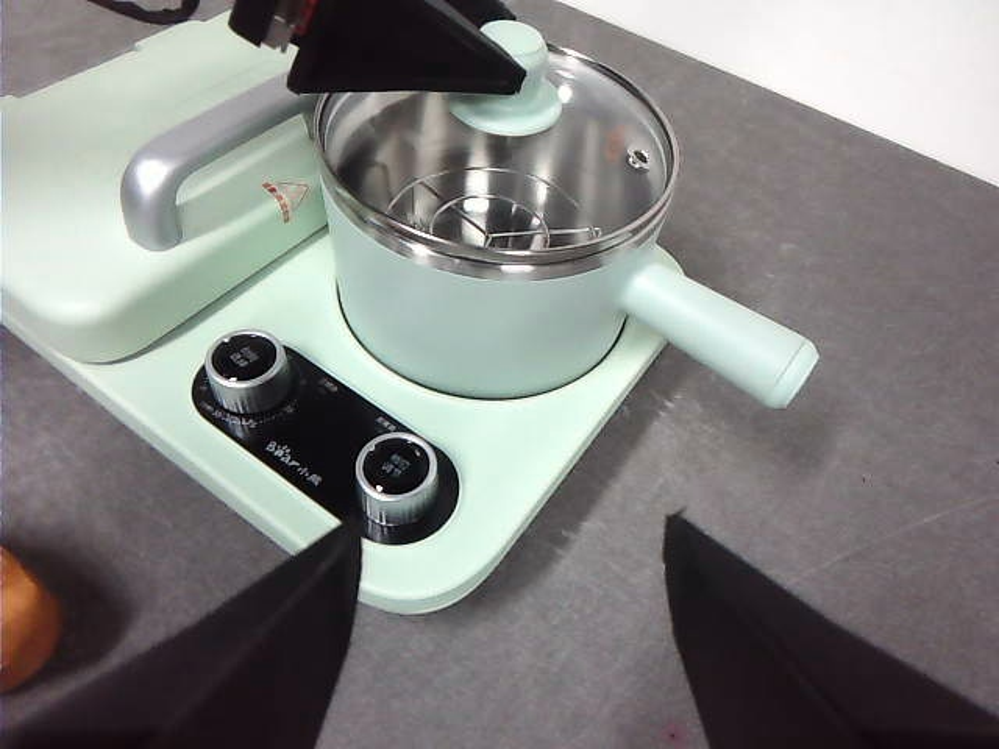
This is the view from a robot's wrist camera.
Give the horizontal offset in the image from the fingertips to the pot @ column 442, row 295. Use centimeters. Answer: left 2.9
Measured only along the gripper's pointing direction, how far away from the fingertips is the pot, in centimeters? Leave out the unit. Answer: 17.1
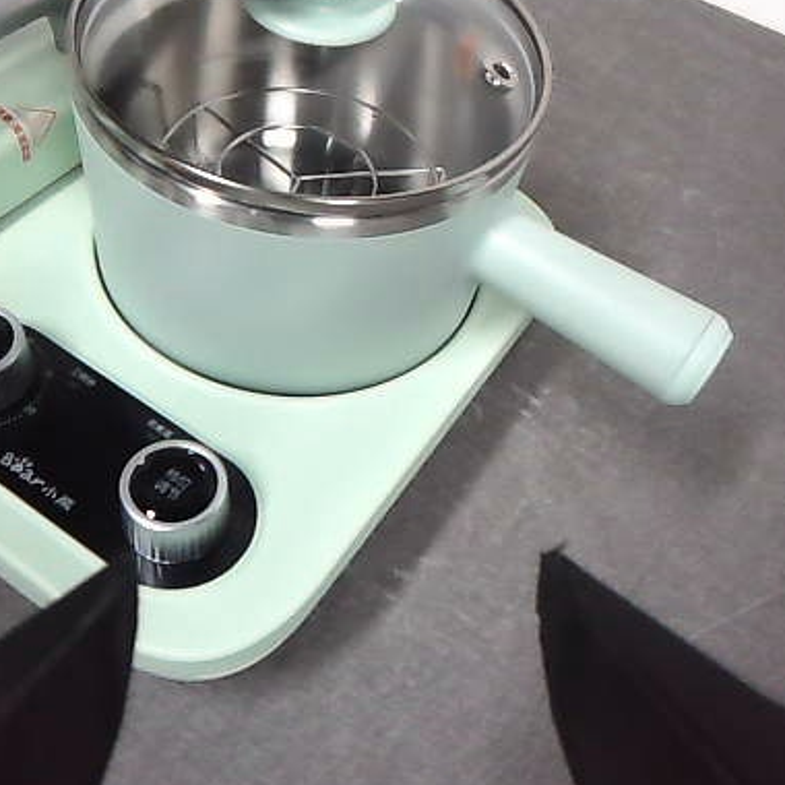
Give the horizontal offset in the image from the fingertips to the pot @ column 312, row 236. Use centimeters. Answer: left 0.8
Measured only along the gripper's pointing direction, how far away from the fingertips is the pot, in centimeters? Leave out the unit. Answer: 16.2
